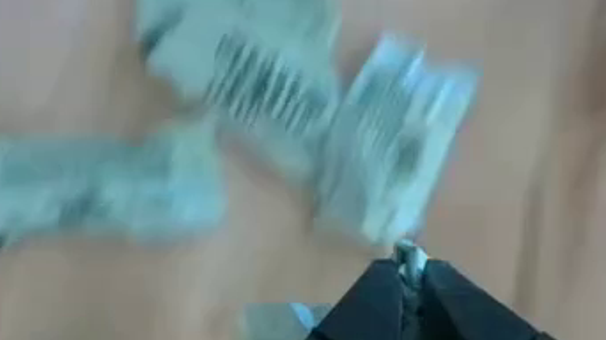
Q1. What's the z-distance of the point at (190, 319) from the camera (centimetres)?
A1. Close to 14.9 centimetres.

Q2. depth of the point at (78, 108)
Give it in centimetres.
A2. The depth is 15.7 centimetres.

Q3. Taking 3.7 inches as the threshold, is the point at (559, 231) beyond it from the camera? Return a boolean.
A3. True

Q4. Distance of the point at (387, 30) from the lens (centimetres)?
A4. It's about 16.5 centimetres away.

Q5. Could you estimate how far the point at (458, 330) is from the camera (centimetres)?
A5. Maybe 7.7 centimetres.

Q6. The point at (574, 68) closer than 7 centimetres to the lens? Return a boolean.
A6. False

